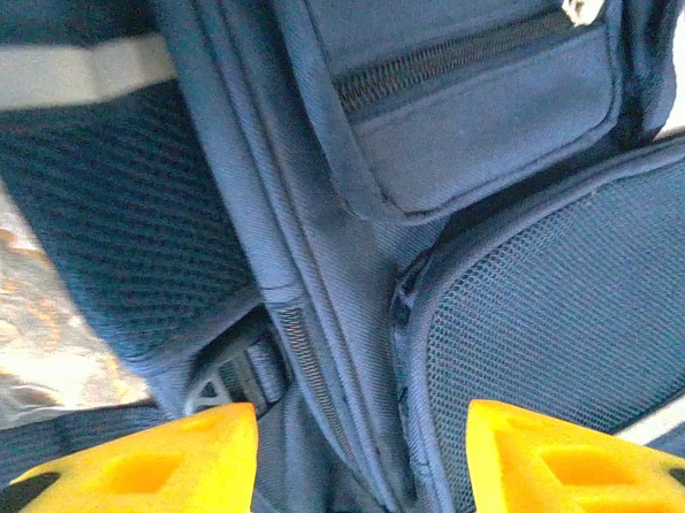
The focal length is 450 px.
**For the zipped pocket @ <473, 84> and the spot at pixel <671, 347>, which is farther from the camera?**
spot at pixel <671, 347>

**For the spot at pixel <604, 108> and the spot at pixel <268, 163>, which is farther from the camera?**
spot at pixel <604, 108>

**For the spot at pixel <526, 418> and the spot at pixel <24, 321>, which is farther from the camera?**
spot at pixel <24, 321>

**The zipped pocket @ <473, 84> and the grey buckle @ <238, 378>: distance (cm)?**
11.1

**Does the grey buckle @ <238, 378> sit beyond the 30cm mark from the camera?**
No.

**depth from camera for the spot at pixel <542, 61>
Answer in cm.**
13.7

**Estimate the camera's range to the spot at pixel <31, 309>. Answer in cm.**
13.6

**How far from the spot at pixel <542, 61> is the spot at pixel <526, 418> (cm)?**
11.0

